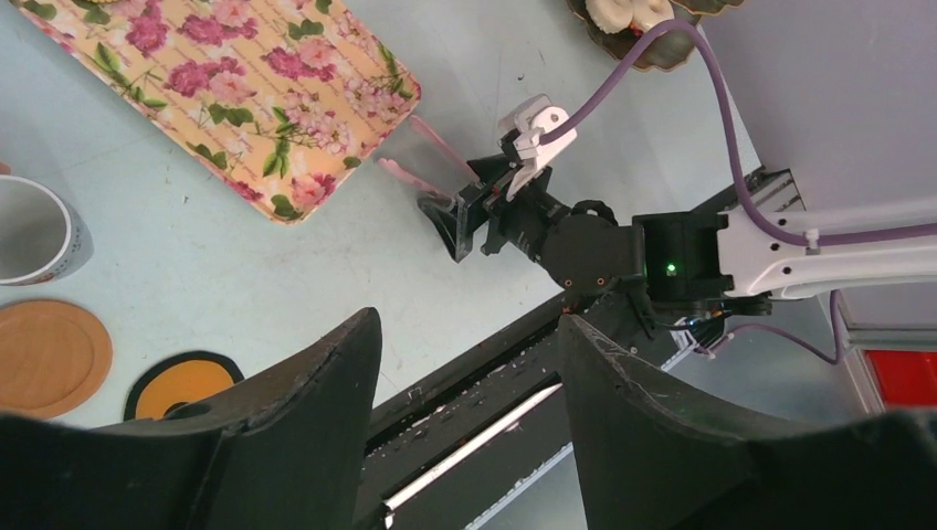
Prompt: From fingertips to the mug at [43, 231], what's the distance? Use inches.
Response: ~15.0 in.

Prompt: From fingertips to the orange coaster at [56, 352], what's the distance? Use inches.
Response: ~15.0 in.

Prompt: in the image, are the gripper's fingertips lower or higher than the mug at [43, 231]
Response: Lower.

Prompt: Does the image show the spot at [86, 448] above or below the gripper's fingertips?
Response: Below.

